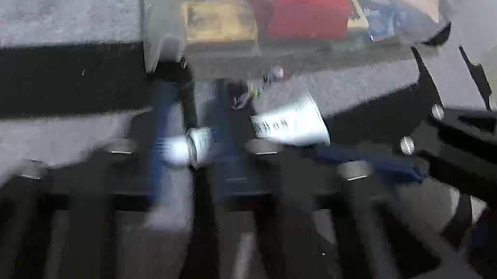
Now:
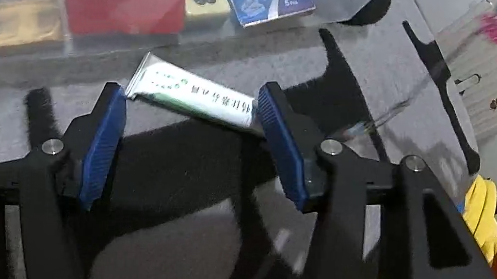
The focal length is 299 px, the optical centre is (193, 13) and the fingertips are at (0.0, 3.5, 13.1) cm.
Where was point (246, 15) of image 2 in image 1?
[374, 32]
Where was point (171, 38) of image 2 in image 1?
[327, 45]
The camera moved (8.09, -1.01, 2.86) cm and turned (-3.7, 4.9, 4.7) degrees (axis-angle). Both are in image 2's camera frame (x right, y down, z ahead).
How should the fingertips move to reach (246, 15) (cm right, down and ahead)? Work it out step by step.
In image 1: (374, 32)
Lens distortion: too large to triangulate
Depth ≈ 14.4 cm
Right of the camera = (x − centre x) × depth / focal length = (246 − 193) × 14.4 / 299 = 2.6 cm
Down from the camera = (y − centre y) × depth / focal length = (15 − 13) × 14.4 / 299 = 0.1 cm
From the fingertips = (right, down, depth) − fingertips = (2.6, 0.1, 14.4) − (0.0, 3.5, 13.1) = (2.6, -3.4, 1.3) cm
Is that point where the fingertips would close? no
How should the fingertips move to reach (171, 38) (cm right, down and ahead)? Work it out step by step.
In image 1: (327, 45)
Lens distortion: too large to triangulate
Depth ≈ 14.1 cm
Right of the camera = (x − centre x) × depth / focal length = (171 − 193) × 14.1 / 299 = -1.0 cm
Down from the camera = (y − centre y) × depth / focal length = (38 − 13) × 14.1 / 299 = 1.2 cm
From the fingertips = (right, down, depth) − fingertips = (-1.0, 1.2, 14.1) − (0.0, 3.5, 13.1) = (-1.0, -2.3, 1.0) cm
Is that point where the fingertips would close? no
